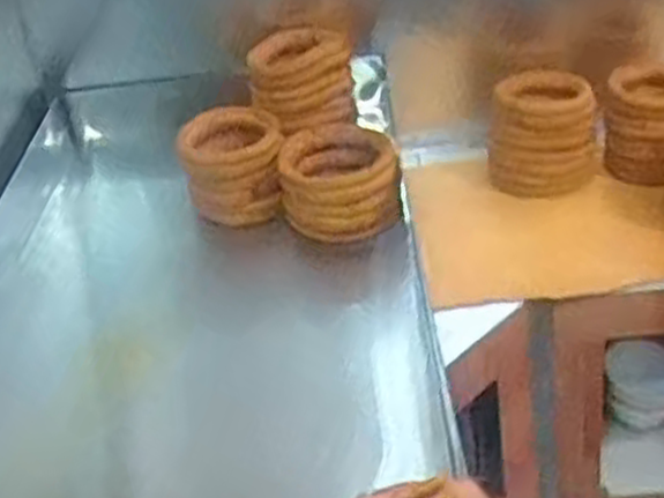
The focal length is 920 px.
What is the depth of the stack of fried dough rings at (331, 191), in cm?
140.0
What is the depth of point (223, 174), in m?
1.387
